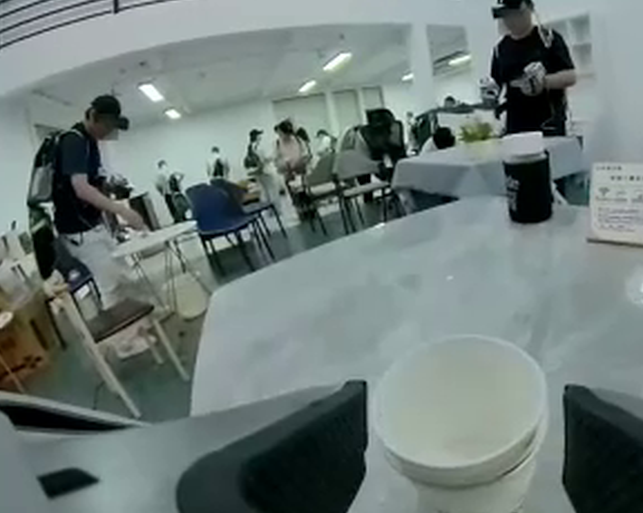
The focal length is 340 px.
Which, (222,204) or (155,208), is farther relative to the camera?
(155,208)

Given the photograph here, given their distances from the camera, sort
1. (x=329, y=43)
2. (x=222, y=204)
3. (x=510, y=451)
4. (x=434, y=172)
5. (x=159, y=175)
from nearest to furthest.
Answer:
(x=510, y=451), (x=434, y=172), (x=222, y=204), (x=329, y=43), (x=159, y=175)

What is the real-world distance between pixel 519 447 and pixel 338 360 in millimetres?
241

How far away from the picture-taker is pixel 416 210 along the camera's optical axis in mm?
1826

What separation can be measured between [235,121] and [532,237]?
5.389 metres

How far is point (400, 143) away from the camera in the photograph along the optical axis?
3.529 metres

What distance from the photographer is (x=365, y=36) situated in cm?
406.1

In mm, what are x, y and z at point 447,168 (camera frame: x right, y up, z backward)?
(510, 373, -1315)

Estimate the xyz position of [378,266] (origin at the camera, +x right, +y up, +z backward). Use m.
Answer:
(0.086, -0.016, -0.526)

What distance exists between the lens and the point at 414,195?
1.794 metres

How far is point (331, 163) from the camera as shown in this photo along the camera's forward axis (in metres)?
3.200

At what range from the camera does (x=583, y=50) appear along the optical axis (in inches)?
90.78

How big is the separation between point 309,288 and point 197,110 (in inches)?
207.41

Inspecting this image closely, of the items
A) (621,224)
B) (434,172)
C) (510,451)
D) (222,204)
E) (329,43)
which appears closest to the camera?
(510,451)

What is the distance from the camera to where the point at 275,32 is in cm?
363.5

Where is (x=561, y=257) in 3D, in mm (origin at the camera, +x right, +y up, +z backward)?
(309, -7, -366)

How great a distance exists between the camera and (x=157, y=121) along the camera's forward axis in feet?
15.906

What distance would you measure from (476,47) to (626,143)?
95.45 inches

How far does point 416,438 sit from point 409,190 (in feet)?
5.804

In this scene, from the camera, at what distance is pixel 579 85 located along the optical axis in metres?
2.484

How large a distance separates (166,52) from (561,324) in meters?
4.523

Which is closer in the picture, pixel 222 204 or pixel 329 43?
pixel 222 204

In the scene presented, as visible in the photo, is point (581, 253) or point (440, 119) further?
point (440, 119)
